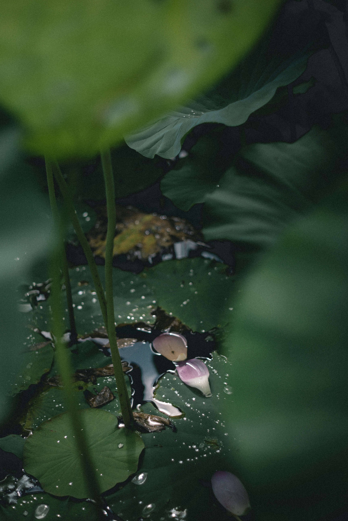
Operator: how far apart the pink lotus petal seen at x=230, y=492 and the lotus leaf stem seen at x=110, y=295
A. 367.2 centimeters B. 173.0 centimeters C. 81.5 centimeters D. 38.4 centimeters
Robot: D
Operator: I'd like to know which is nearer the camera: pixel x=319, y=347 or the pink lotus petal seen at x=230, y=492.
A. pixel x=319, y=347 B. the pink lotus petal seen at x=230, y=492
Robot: A
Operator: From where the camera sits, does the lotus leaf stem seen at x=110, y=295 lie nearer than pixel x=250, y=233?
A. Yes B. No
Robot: A
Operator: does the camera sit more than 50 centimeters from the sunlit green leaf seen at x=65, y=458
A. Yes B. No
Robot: A
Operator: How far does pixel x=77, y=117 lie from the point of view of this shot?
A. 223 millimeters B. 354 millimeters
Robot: B
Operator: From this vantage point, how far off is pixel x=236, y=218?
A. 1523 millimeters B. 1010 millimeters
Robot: B
